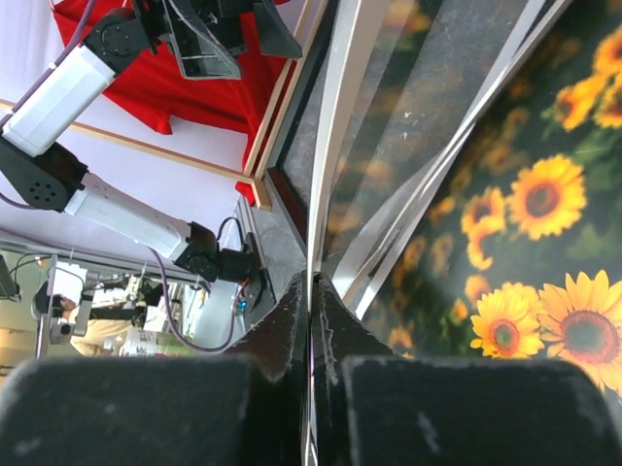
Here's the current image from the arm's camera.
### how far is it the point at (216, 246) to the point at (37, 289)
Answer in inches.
Around 21 in

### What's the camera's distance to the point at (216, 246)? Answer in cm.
Around 80 cm

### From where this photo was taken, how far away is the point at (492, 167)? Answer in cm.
Around 32 cm

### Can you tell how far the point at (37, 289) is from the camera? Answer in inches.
Around 40 in

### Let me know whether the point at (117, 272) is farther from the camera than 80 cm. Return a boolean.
True

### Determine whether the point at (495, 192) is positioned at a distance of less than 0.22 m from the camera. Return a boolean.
False

